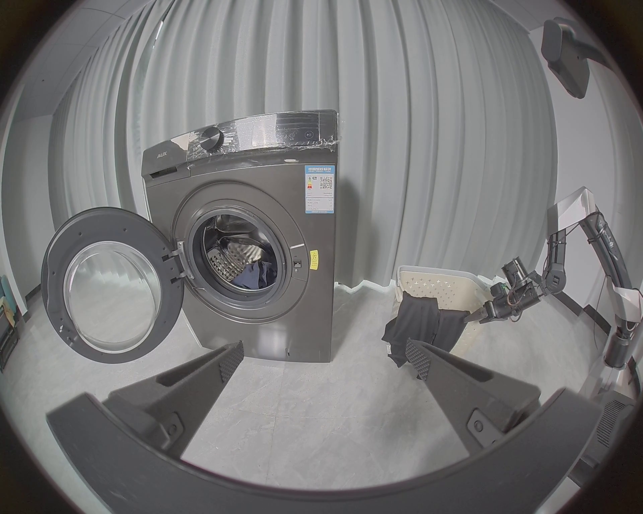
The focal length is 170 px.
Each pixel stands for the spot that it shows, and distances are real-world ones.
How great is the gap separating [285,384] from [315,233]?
0.583m

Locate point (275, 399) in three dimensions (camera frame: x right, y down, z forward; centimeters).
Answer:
(-16.9, 52.1, 50.9)

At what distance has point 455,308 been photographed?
69.4 centimetres

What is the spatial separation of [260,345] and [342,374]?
348 millimetres

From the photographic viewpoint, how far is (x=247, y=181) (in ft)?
1.239

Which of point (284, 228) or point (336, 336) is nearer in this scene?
point (284, 228)

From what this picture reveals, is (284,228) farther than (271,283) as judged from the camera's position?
No

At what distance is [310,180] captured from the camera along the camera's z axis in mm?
375

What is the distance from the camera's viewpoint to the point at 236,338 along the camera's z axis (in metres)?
0.608

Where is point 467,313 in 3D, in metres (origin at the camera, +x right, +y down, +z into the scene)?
(0.480, 0.188, 0.453)

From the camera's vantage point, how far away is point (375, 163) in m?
0.910

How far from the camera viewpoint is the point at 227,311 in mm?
555

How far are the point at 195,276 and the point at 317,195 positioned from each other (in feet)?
1.590

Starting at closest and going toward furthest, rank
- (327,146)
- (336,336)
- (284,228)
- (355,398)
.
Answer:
1. (327,146)
2. (284,228)
3. (355,398)
4. (336,336)

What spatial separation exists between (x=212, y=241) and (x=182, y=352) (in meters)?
0.567

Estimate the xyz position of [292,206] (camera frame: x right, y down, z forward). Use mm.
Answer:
(-69, -118, 402)

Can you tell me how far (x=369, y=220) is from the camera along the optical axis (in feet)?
3.411

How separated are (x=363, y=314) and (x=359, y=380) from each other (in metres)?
0.404

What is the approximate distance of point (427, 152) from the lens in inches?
31.85

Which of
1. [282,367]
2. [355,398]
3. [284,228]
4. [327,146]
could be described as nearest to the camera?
[327,146]

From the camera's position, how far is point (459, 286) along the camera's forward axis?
2.174ft

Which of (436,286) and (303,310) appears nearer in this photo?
(303,310)

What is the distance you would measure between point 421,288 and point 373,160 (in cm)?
73.0
